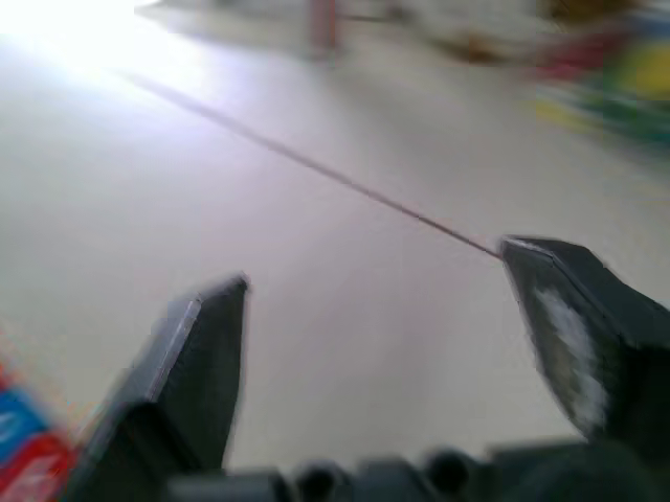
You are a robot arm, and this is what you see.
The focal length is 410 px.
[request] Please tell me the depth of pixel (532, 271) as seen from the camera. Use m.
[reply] 0.081 metres or so.
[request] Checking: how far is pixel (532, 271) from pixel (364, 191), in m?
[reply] About 0.199 metres apart.
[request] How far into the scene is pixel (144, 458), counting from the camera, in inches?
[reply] Approximately 2.4 inches.
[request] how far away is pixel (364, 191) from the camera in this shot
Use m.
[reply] Its depth is about 0.274 metres.
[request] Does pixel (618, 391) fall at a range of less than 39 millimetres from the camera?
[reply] no
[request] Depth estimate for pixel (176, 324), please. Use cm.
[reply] 7.2 centimetres or so.
